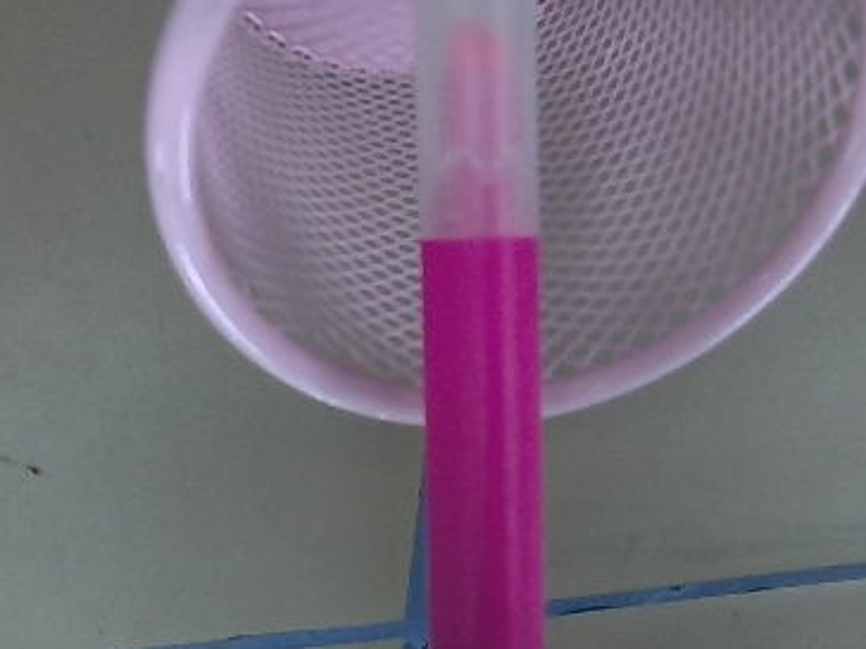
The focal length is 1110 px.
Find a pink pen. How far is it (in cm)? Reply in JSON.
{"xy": [477, 46], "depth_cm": 13.4}
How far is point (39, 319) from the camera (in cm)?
25.7
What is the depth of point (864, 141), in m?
0.139
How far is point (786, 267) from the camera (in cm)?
15.1
